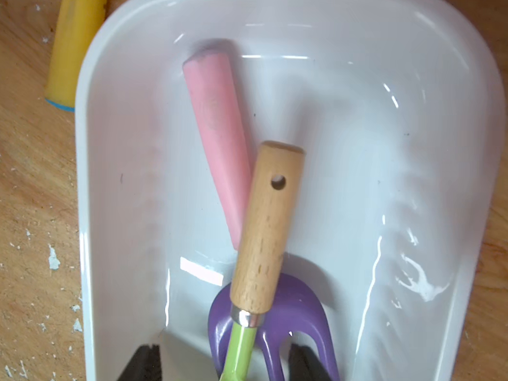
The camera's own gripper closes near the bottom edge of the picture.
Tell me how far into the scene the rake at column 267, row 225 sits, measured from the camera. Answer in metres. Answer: 0.154 m
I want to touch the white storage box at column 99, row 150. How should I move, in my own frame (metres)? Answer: Left 0.066 m, up 0.031 m, forward 0.085 m
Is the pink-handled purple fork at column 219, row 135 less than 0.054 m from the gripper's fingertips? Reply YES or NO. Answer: NO
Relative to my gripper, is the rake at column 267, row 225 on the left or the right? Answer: Right
